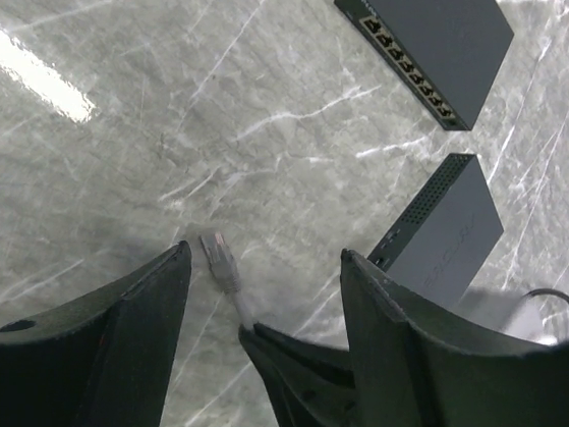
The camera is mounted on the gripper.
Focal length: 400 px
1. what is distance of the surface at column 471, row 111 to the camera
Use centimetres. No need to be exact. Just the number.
33
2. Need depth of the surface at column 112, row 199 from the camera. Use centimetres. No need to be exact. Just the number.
21
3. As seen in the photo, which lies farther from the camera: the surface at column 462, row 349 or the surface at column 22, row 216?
surface at column 22, row 216
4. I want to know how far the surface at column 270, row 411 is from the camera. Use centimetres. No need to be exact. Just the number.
29
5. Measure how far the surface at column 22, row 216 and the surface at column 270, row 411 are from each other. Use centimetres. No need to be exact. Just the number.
21
